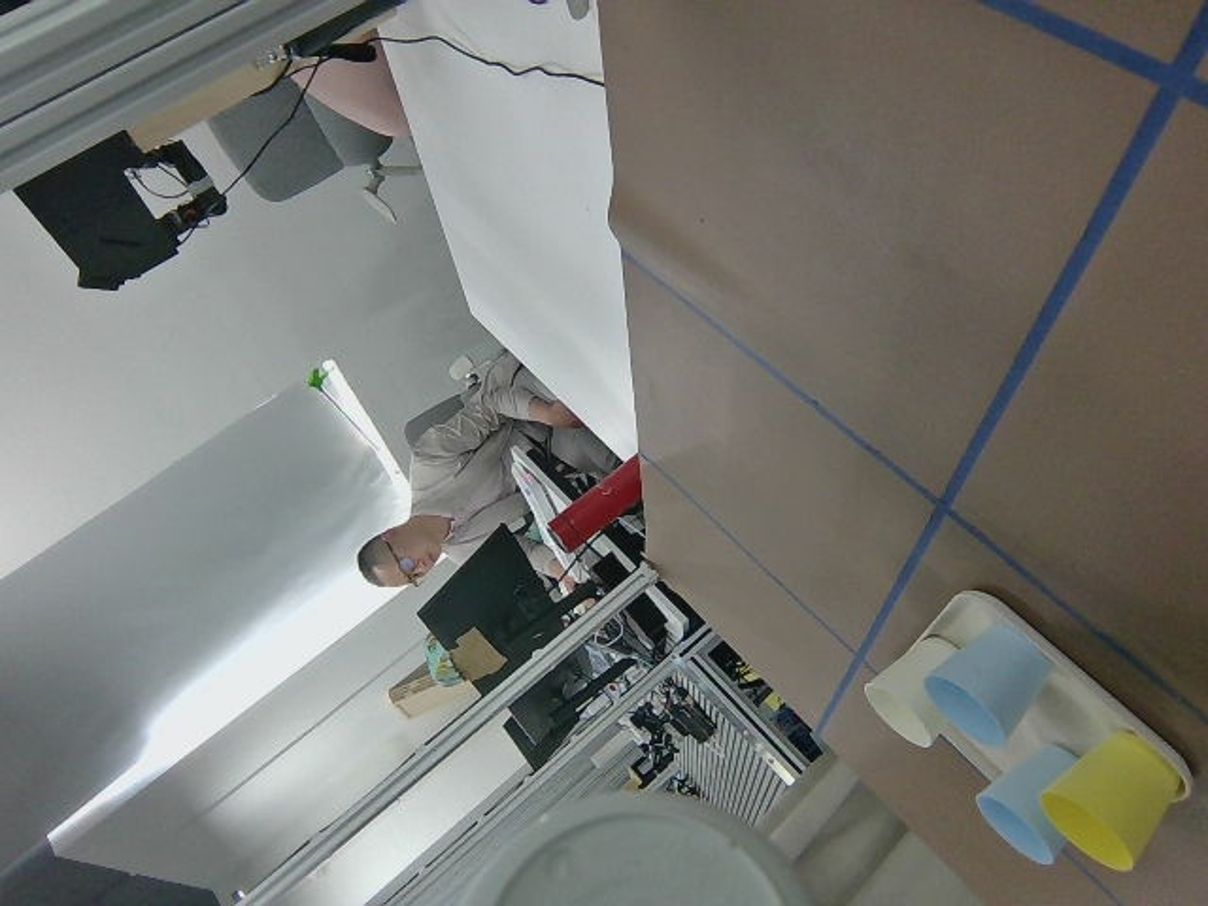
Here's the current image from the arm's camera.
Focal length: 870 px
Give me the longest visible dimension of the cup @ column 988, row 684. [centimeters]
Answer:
10.0 centimeters
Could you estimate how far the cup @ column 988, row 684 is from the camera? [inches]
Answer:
27.2 inches
